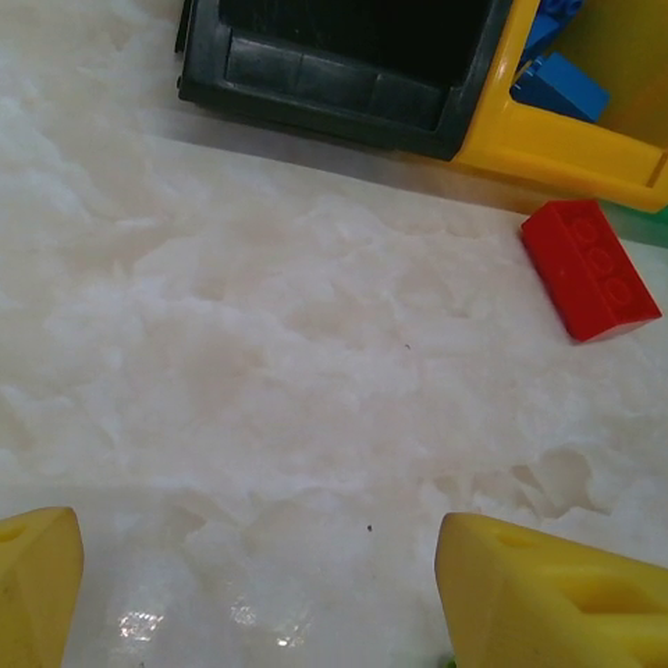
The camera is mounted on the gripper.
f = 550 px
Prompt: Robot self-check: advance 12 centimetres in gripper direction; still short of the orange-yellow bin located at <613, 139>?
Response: yes

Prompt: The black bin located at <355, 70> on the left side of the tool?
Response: no

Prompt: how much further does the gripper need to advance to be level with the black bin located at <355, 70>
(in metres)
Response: 0.170

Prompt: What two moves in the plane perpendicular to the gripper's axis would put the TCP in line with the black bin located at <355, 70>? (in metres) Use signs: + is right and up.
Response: +0.037, +0.073

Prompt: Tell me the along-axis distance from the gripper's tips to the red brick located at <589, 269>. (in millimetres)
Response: 161

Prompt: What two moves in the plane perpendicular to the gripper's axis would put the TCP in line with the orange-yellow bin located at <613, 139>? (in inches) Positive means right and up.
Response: +6.4, +1.8

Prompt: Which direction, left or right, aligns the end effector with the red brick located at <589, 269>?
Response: right

